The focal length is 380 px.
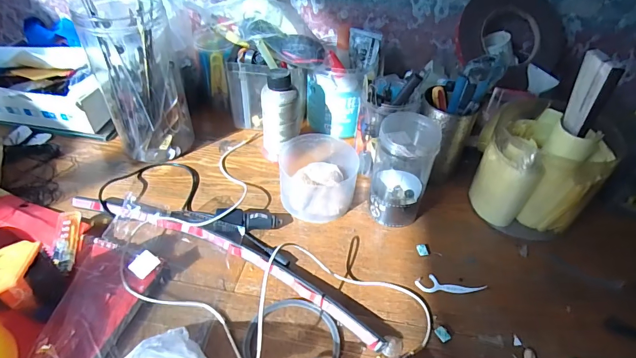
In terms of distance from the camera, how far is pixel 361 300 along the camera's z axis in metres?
0.38

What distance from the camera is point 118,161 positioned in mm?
532

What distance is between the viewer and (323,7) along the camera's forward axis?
1.815ft

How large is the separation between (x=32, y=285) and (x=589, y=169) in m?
0.55

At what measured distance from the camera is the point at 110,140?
563mm

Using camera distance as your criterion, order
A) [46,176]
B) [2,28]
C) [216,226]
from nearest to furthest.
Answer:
[216,226] → [46,176] → [2,28]

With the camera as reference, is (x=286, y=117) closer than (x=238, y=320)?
No

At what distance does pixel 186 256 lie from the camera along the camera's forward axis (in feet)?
1.35

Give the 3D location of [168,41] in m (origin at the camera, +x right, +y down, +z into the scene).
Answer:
(-0.184, -0.169, 0.466)

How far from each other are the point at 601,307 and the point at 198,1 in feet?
2.10

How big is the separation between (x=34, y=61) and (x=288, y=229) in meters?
0.48

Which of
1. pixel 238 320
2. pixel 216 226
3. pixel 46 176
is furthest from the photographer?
pixel 46 176

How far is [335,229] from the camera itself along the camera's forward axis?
452mm

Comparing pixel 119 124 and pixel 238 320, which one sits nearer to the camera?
pixel 238 320

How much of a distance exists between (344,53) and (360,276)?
33.0 centimetres

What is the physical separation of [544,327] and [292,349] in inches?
9.63

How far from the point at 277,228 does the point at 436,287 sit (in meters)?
0.19

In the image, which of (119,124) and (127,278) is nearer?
(127,278)

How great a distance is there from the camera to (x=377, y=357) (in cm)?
33.8

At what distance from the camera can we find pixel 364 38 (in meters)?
0.53

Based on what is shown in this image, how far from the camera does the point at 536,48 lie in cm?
51.1

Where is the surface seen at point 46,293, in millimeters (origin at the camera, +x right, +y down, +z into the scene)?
(-241, 102, 337)

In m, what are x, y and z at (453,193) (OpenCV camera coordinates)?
(0.181, 0.019, 0.508)
